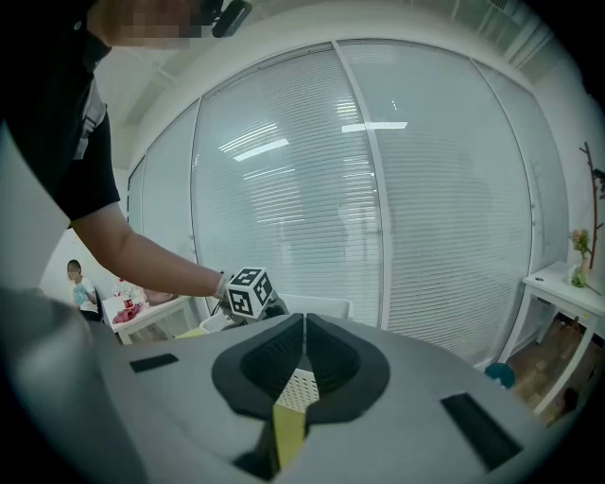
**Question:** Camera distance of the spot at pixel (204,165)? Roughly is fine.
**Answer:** ~750 millimetres

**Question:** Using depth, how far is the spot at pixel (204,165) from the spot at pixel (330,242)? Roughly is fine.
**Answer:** ~918 millimetres

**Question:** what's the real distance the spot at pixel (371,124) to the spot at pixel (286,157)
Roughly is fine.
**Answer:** ~411 millimetres

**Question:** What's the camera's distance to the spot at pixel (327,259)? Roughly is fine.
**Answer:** ~619 millimetres

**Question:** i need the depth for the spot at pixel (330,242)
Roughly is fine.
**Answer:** ~607 millimetres

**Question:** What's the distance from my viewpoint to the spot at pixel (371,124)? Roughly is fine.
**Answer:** ~484 millimetres

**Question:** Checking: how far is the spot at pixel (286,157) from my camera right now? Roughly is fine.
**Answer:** ~611 millimetres

